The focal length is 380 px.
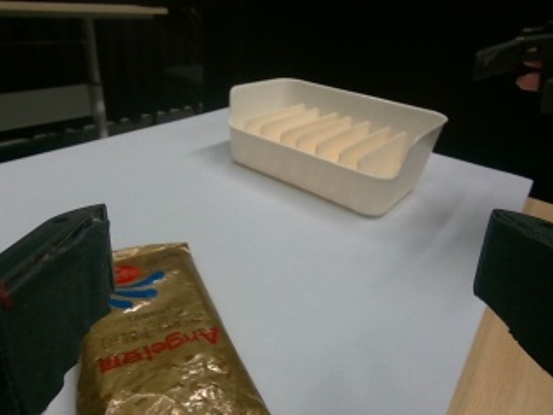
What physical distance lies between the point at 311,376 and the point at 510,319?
0.168 meters

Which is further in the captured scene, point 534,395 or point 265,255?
point 265,255

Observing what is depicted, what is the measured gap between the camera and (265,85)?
1.672 feet

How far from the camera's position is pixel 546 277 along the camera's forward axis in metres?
0.072

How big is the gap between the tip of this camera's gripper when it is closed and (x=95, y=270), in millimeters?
56

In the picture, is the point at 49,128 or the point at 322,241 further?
the point at 49,128

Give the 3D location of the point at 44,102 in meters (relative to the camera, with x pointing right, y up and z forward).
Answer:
(-1.014, 0.456, 1.581)

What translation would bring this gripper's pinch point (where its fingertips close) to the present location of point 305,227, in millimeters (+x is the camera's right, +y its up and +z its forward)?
(23, -12, 258)

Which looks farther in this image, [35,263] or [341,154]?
[341,154]

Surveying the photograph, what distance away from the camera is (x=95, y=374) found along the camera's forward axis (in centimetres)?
18.4

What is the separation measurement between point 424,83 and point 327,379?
836 millimetres

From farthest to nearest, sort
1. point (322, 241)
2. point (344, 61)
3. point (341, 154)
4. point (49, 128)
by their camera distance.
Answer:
point (49, 128) > point (344, 61) > point (341, 154) > point (322, 241)

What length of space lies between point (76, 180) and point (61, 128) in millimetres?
1959

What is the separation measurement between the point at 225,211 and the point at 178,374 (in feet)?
0.689

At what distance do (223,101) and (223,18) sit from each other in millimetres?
317

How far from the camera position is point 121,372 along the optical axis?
185 mm

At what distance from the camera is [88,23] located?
5.050 feet

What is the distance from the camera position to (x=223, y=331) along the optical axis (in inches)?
8.85

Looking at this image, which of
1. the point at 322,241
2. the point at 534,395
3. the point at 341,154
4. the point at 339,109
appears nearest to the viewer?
the point at 534,395

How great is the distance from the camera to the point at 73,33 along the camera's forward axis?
1.746 meters

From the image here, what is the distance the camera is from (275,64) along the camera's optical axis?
50.26 inches

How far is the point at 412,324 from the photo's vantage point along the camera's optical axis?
10.75 inches

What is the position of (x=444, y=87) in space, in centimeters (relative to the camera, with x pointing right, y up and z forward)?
(37.8, 27.0, 85.8)

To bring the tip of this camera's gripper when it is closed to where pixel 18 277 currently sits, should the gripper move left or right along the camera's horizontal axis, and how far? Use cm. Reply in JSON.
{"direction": "left", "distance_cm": 4.5}

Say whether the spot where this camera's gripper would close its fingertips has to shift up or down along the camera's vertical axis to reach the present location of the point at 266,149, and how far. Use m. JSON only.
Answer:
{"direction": "up", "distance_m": 0.075}

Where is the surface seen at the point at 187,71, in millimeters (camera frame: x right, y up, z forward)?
(-431, 655, 1791)

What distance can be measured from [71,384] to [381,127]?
42.2cm
